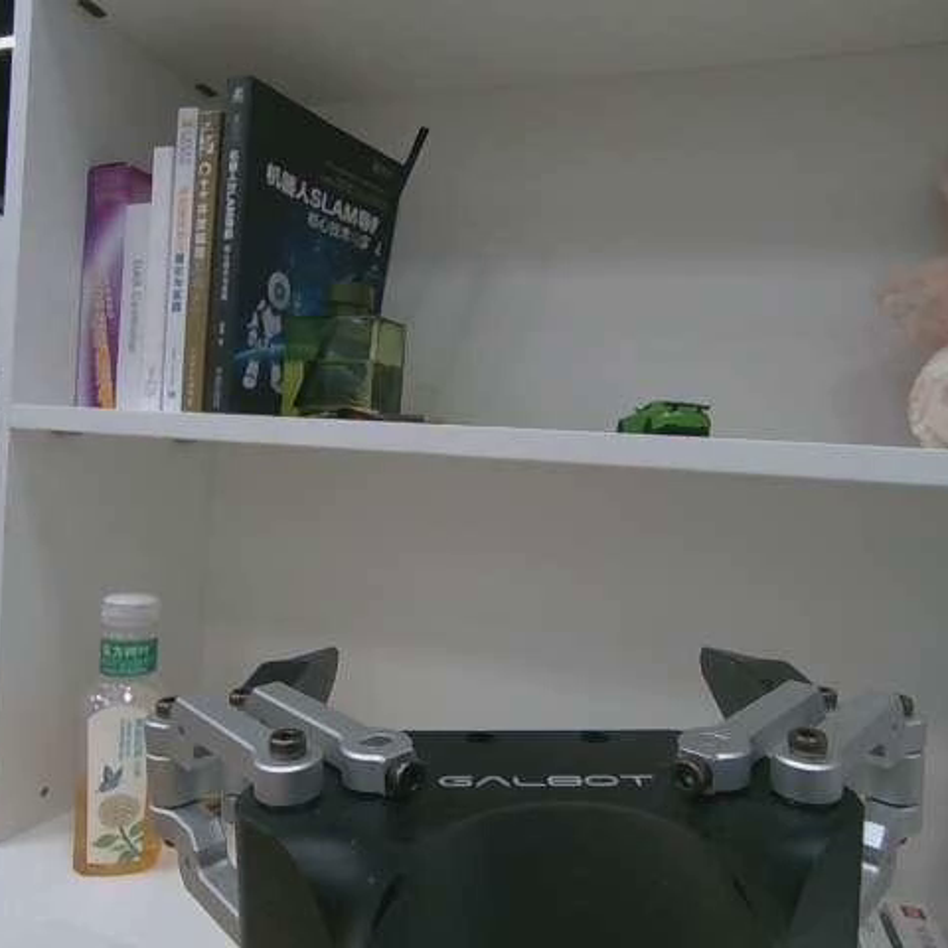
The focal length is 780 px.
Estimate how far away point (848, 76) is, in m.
0.610
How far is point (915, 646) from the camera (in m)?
0.596
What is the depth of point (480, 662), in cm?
71.3
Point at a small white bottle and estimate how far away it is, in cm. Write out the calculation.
Position in the image: (115, 844)
Endpoints: (116, 595), (116, 873)
Size in pixels = 873 - 595 = 278 px
Physical size: about 20.5 cm
Depth = focal length * physical size / size in pixels = 780 * 20.5 / 278 = 57.5 cm
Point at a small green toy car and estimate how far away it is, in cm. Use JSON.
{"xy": [686, 419], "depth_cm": 46.1}
